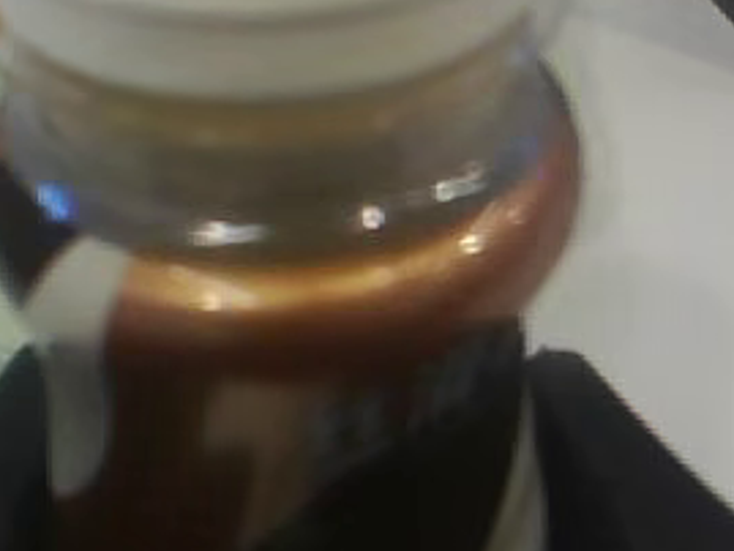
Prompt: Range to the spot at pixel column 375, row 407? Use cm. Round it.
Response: It's 7 centimetres away.

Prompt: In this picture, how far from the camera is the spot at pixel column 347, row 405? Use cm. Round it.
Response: 7 centimetres from the camera.

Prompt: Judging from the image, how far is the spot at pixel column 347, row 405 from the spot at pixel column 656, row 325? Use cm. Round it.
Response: Estimated: 19 centimetres.

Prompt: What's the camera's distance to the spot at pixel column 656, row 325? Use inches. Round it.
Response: The depth is 10 inches.

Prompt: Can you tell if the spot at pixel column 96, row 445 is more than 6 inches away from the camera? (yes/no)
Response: No.

